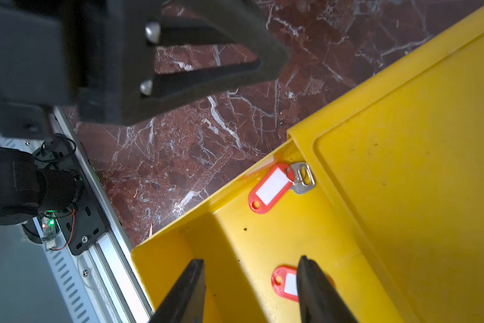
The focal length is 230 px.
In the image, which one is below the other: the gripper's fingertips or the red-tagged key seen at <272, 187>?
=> the gripper's fingertips
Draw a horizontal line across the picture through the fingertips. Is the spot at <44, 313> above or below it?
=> below
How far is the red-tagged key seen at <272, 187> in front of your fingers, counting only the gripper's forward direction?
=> 0.098 meters
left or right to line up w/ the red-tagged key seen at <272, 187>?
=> right
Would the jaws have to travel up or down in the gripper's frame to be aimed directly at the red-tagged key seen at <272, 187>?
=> down
